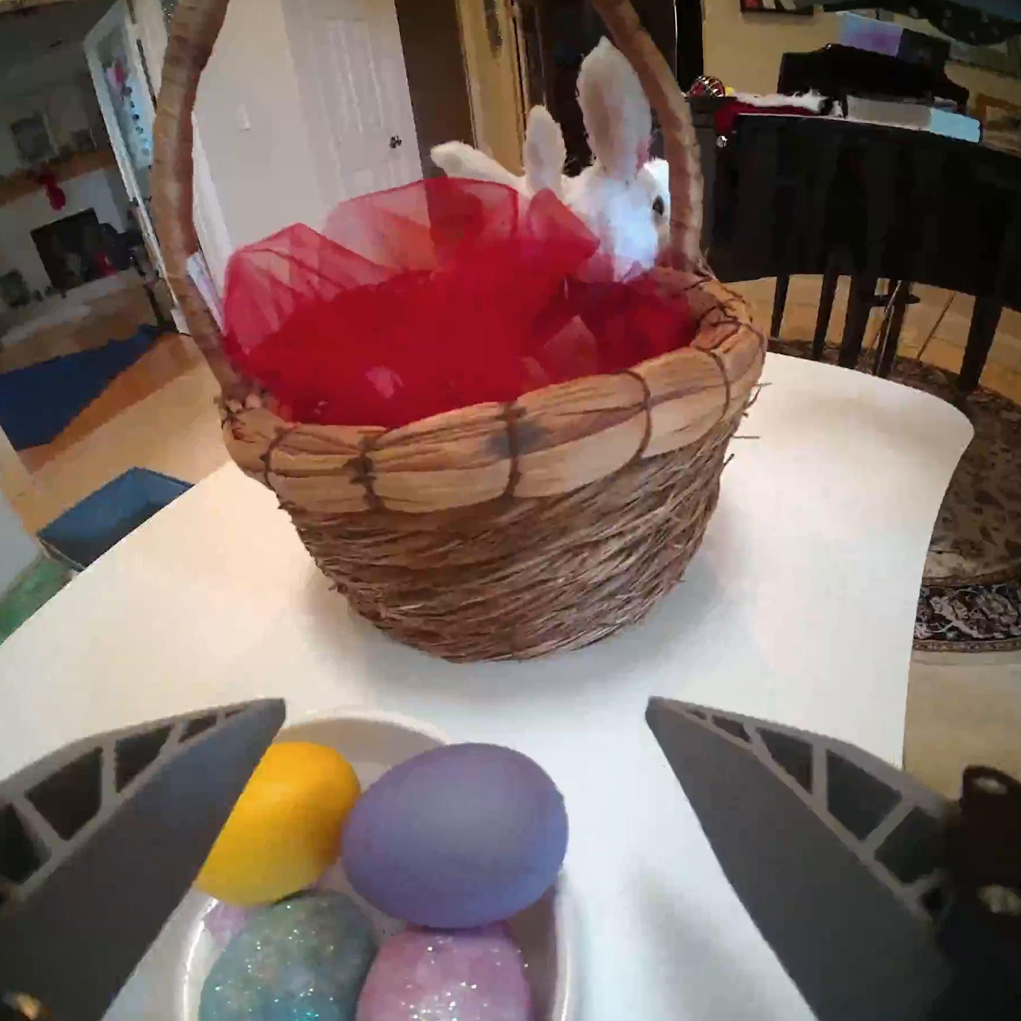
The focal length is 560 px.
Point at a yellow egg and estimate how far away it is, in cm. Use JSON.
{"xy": [286, 819], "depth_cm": 13.8}
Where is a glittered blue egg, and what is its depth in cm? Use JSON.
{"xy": [286, 988], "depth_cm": 11.8}
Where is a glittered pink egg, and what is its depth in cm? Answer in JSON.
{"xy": [440, 1017], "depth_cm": 10.4}
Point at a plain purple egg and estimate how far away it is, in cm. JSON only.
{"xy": [458, 834], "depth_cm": 11.4}
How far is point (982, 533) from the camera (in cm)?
129.5
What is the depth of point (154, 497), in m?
1.483
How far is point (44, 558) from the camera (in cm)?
121.4
